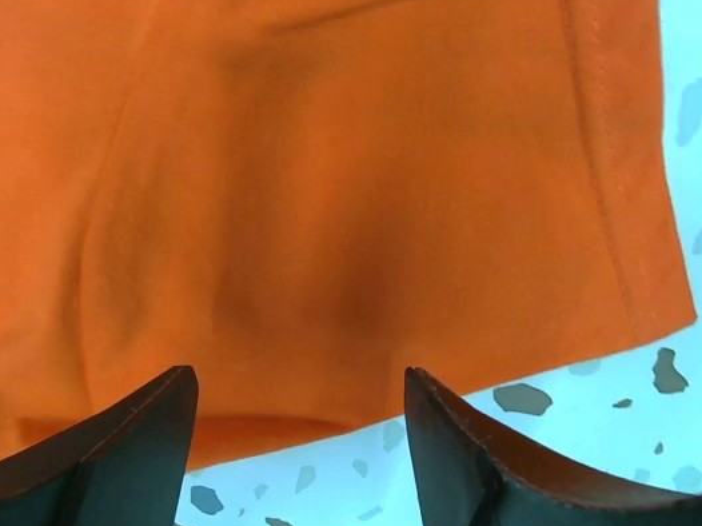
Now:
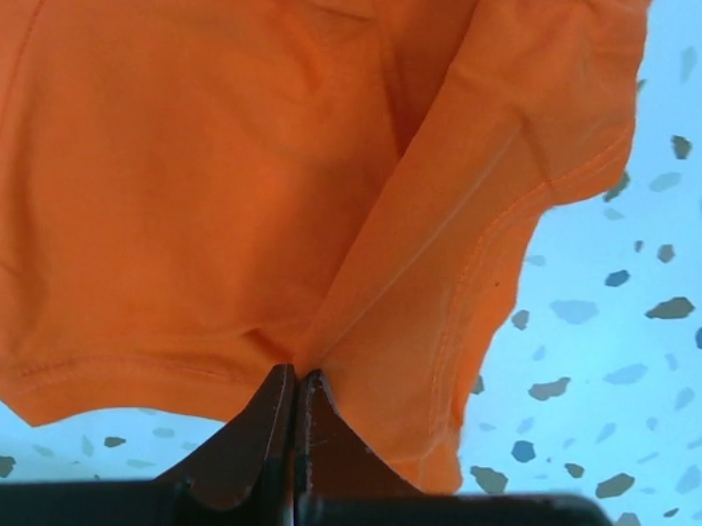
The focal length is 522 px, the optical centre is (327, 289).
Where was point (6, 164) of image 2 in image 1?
out of view
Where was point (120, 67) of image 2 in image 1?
out of view
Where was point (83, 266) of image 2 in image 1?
out of view
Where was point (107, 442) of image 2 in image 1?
out of view
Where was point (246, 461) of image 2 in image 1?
on the gripper
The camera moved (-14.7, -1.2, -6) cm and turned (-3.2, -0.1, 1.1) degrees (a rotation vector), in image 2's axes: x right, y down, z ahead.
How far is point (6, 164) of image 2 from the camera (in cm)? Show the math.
Same point in image 1: out of view, so can't triangulate
Depth by eye: about 19.4 cm
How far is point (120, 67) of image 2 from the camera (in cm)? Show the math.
Same point in image 1: out of view, so can't triangulate
Depth by eye: about 17.9 cm
